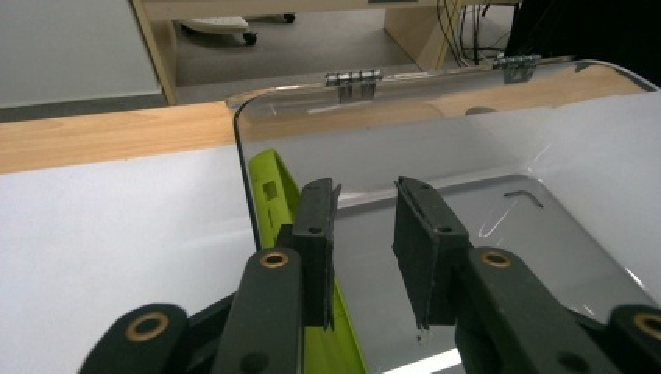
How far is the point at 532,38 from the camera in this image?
119.0 cm

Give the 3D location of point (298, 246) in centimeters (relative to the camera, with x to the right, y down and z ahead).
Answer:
(-0.7, 1.3, 7.5)

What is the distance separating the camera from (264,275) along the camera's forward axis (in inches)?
2.53

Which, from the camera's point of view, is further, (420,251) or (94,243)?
(94,243)

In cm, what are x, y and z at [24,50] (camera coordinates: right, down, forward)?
(-97.7, -43.4, 107.0)

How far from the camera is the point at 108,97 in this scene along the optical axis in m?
1.253

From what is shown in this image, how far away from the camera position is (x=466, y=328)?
0.246 feet

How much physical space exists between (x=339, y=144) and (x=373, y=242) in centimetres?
7.0

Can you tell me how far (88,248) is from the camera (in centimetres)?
20.9

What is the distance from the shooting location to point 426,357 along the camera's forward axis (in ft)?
0.581

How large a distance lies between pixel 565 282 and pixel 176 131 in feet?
1.081

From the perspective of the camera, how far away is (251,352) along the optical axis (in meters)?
0.048

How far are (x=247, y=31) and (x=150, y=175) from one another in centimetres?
164.5

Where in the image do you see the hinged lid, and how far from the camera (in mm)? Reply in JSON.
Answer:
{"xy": [437, 86], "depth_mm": 190}

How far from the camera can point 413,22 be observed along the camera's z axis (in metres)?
1.641

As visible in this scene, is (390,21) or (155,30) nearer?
(155,30)

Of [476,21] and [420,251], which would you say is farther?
[476,21]

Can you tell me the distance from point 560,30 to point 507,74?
1.265m
